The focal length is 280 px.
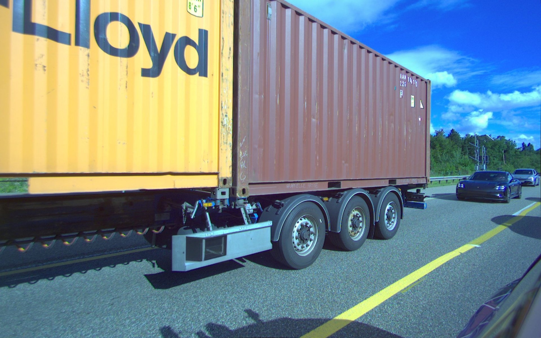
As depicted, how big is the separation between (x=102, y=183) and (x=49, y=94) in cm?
78

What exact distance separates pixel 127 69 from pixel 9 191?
4.27ft

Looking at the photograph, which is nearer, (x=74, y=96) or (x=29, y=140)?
(x=29, y=140)

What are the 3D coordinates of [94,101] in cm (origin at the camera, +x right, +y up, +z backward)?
(-146, 53, -236)

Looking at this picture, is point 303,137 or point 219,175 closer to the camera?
point 219,175

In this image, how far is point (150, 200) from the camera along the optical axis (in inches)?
143

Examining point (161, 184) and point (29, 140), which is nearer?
point (29, 140)

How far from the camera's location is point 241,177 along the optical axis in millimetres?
3388

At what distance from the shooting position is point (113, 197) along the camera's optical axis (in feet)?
10.9

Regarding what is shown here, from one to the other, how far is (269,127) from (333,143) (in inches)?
53.3

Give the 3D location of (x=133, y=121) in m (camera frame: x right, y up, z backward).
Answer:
(-1.23, 0.40, -2.57)

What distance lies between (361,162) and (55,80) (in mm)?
4537

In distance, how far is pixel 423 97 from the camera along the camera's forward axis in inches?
265

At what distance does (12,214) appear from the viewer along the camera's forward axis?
9.06 feet

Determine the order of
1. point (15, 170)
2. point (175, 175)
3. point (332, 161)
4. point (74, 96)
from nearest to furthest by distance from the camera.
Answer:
point (15, 170)
point (74, 96)
point (175, 175)
point (332, 161)

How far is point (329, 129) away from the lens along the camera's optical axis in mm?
4453

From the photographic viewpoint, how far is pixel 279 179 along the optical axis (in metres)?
3.77

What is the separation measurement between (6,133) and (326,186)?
12.5ft

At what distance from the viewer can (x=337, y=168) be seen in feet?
15.2

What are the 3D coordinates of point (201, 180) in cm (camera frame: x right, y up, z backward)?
(-71, -16, -304)

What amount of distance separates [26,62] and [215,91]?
1595 millimetres

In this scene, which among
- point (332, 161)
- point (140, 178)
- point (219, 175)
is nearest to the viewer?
point (140, 178)

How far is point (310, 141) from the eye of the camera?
418cm
